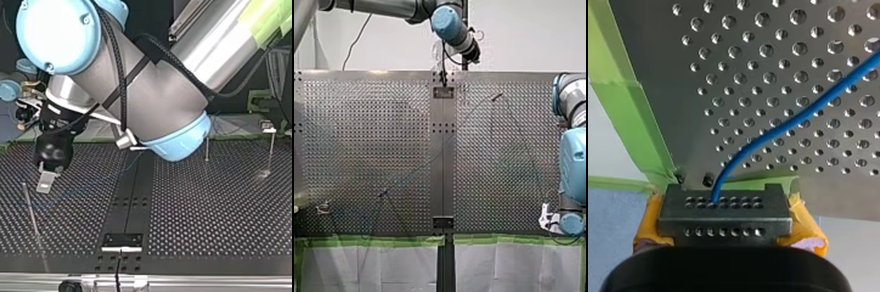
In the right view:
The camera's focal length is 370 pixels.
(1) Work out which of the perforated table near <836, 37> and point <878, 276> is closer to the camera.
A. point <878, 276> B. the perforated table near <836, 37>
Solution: B.
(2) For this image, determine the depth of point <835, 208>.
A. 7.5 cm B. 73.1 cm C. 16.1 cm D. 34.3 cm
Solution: D.
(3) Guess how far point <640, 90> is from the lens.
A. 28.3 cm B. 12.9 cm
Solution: A.
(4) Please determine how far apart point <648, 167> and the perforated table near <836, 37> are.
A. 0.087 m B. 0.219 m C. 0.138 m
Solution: B.
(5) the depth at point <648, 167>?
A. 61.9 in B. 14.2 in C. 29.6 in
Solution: B.
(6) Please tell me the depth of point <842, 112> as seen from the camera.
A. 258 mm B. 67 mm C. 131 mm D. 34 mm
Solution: A.
